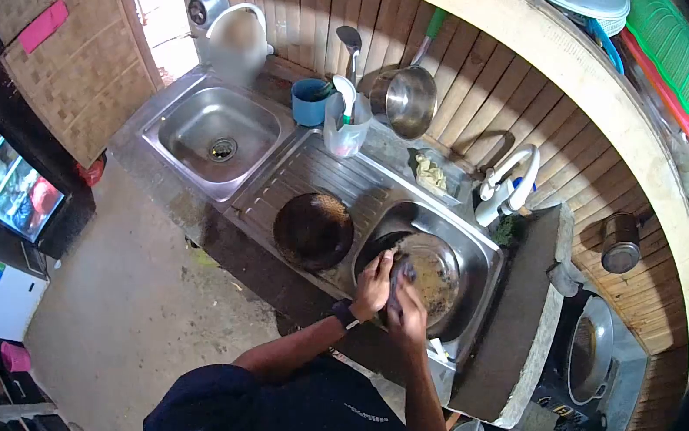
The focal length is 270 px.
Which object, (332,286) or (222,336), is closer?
(332,286)

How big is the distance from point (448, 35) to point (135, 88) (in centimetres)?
203.0

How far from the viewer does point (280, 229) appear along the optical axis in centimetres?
62.4

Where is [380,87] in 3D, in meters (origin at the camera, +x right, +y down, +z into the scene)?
(0.087, -0.292, 0.566)

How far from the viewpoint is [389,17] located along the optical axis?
0.49 meters

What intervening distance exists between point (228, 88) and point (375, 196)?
27.52 inches

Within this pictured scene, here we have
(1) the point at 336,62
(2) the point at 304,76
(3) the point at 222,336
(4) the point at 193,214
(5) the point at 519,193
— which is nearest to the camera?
(5) the point at 519,193

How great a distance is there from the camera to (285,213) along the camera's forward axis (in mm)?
638

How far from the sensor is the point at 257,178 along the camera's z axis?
0.70 m

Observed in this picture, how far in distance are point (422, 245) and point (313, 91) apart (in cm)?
52.7

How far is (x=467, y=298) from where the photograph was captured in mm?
706

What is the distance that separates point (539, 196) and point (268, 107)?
887mm

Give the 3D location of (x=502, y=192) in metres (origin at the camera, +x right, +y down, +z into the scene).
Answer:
(0.427, -0.057, 0.629)

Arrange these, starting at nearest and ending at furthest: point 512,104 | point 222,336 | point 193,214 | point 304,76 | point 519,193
point 519,193
point 512,104
point 193,214
point 304,76
point 222,336

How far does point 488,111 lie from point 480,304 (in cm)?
51.5

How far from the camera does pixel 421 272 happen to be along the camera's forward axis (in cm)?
51.4

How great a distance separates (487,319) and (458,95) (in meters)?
0.58

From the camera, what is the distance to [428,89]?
595 mm

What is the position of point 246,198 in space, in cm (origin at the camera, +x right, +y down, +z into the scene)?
(-25.9, -4.4, 67.5)

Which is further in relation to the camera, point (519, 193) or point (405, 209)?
point (405, 209)

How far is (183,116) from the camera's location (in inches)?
32.01

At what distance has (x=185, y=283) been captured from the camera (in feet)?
4.42

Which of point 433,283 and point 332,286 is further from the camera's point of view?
point 332,286
